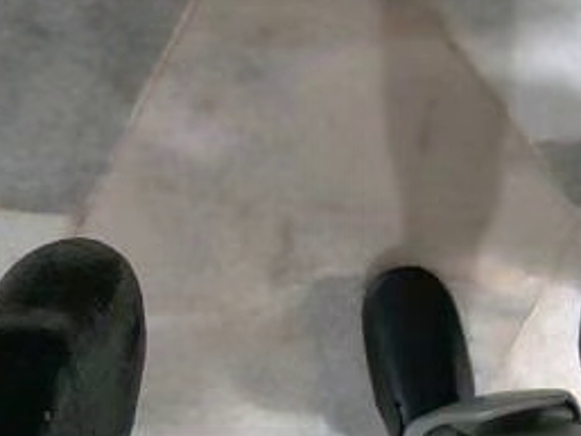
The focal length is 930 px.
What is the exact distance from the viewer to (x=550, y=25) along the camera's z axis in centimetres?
63.8

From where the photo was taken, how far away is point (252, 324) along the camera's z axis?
0.660m

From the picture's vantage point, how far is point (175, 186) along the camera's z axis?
658mm

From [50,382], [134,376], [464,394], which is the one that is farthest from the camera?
[464,394]

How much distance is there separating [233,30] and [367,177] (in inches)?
5.52

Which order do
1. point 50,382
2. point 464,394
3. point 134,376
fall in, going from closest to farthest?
point 50,382
point 134,376
point 464,394

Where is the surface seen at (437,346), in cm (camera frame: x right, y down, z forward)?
(9.9, 8.7, 62.4)

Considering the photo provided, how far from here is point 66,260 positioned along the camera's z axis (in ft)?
0.312

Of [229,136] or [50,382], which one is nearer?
[50,382]

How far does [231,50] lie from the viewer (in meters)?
0.647

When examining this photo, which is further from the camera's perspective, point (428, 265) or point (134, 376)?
point (428, 265)

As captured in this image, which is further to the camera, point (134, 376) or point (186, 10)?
point (186, 10)

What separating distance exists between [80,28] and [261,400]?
0.974 ft

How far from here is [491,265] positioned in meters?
0.645

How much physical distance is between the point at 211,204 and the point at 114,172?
7.4cm

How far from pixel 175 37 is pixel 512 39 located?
23.7 cm

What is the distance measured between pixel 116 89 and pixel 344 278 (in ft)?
0.695

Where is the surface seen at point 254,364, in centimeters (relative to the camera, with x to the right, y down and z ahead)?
(-2.6, 10.5, 66.1)

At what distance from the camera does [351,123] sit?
64.6 centimetres

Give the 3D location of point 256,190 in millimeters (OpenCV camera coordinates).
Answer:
(-25, -20, 654)

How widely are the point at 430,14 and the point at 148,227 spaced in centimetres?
25.1

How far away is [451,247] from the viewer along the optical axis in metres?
0.648

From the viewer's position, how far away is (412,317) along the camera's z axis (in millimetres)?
629
